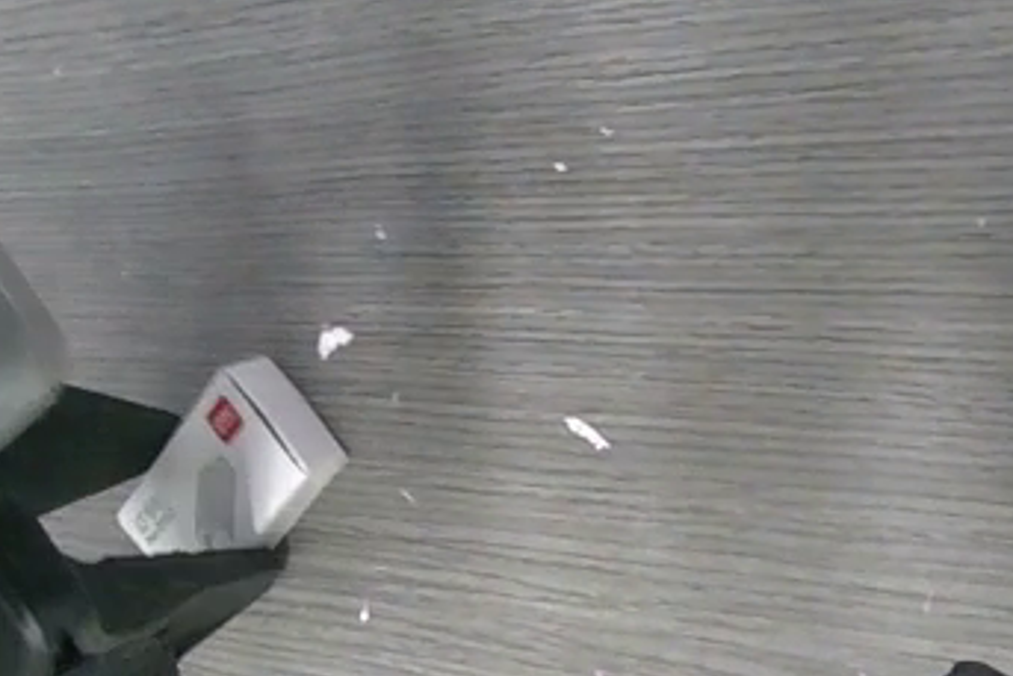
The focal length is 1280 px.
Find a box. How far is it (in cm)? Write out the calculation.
Position in the image: (252, 461)
Endpoints: (178, 432), (290, 524)
Size in pixels = √((290 - 178)² + (524 - 432)²) = 145 px
Actual size ≈ 3.4 cm
Depth = focal length × actual size / size in pixels = 1280 × 3.4 / 145 = 30.0 cm
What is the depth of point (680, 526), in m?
0.25
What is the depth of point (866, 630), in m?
0.23
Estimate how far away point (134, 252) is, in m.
0.30
